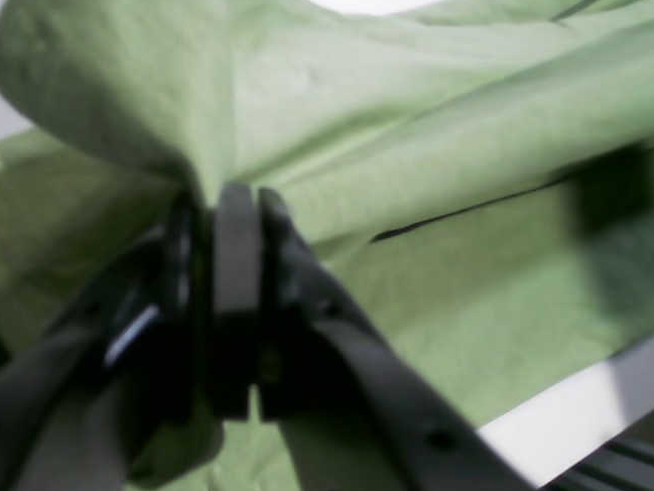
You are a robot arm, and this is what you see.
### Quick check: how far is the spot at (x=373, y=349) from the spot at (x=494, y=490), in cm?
That's roughly 2.5 centimetres.

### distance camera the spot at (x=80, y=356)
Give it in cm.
Around 7.1 centimetres.

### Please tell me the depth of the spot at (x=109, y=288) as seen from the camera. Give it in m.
Roughly 0.086 metres.

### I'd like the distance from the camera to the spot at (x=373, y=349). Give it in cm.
It's roughly 7.9 centimetres from the lens.

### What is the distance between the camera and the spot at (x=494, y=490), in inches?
Its depth is about 2.3 inches.

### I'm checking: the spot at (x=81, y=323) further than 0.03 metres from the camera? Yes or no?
yes

